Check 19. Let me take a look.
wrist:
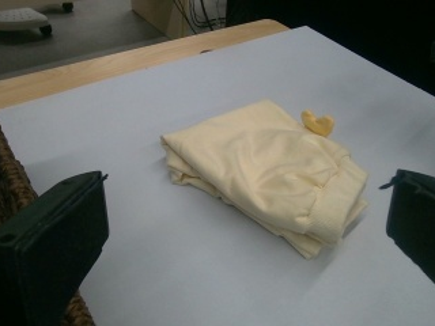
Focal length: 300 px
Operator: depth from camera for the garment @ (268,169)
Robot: It's about 30.2 cm away.
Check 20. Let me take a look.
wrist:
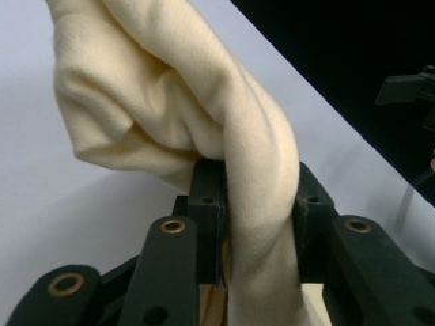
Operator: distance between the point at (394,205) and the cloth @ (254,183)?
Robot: Estimated: 38.7 cm.
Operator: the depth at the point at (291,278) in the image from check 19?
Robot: Somewhere near 26.2 cm.
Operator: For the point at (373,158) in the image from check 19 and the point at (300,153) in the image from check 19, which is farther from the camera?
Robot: The farther one is the point at (373,158) in the image from check 19.
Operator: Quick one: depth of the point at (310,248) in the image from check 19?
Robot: Close to 27.2 cm.
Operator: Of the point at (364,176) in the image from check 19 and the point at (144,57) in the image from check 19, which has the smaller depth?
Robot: The point at (364,176) in the image from check 19 is nearer.
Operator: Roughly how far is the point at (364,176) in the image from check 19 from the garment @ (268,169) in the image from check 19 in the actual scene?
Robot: ~9.0 cm
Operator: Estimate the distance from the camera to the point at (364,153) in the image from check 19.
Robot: 39.0 cm.
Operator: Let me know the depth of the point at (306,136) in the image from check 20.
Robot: That's 38.2 cm.
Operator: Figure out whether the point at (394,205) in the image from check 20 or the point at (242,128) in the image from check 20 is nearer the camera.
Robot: It's the point at (242,128) in the image from check 20.
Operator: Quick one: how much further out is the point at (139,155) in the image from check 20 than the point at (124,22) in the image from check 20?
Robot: 2.1 cm behind.
